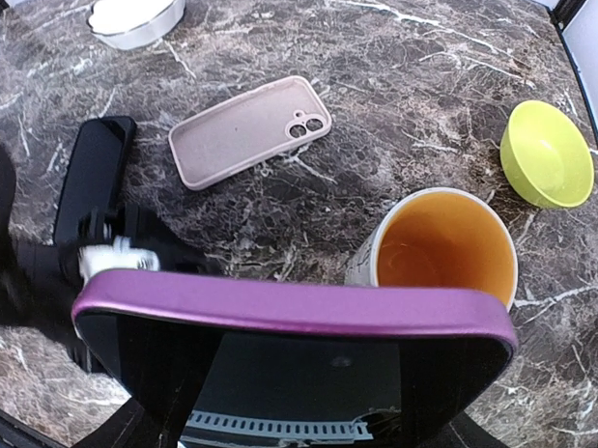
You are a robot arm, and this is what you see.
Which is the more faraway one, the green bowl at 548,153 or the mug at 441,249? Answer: The green bowl
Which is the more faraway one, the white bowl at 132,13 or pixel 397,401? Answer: The white bowl at 132,13
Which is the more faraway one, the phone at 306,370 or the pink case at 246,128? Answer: The pink case
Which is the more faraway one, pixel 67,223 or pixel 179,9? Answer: Pixel 179,9
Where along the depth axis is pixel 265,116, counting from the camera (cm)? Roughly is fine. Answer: ~31 centimetres
